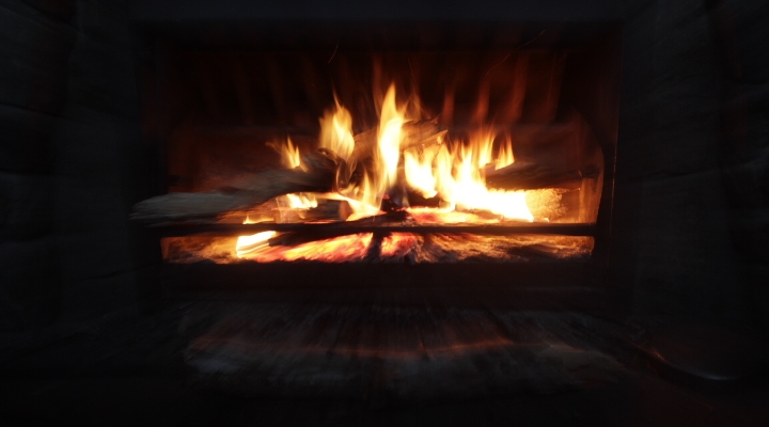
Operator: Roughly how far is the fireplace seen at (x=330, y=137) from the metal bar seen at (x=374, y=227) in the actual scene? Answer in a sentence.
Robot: The actual distance between the fireplace seen at (x=330, y=137) and the metal bar seen at (x=374, y=227) is close to 17.4 cm.
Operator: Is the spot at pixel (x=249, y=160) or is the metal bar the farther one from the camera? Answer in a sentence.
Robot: Of the spot at pixel (x=249, y=160) and the metal bar, the more distant from the viewpoint is the spot at pixel (x=249, y=160).
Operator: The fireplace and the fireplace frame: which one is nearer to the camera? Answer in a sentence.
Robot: Of the fireplace and the fireplace frame, the lower depth value goes to the fireplace frame.
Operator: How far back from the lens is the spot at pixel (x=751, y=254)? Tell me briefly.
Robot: The spot at pixel (x=751, y=254) sits 37.7 cm from the camera.
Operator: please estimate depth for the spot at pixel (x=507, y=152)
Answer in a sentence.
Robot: In camera coordinates, the spot at pixel (x=507, y=152) has a depth of 63.1 cm.
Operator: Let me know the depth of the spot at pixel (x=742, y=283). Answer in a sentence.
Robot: The range from the camera to the spot at pixel (x=742, y=283) is 38.7 cm.
